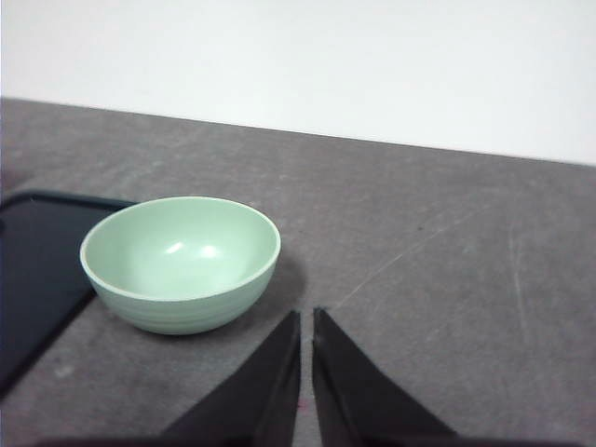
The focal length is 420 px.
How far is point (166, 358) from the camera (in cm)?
28.1
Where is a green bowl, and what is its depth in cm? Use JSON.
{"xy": [182, 260], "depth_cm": 36.7}
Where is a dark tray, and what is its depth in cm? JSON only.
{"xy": [33, 265], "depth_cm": 35.0}
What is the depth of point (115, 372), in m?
0.27
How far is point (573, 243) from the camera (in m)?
0.46
